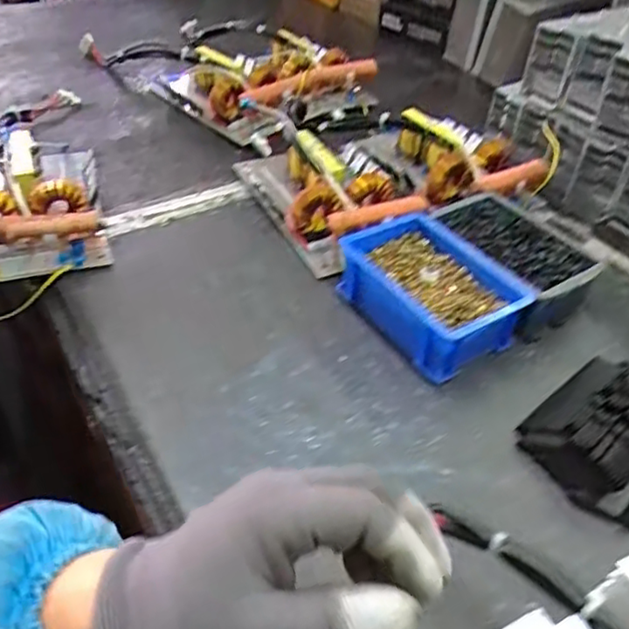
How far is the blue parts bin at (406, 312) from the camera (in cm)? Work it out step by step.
Endpoints: (342, 236), (502, 349)
Physical size ≈ 17.0 cm
Size in the image = √((502 − 342)² + (349 − 236)²) = 196 px
Focal length ≈ 630 px
Distance = focal length × physical size ÷ size in the image = 630 × 17.0 ÷ 196 = 54.6 cm
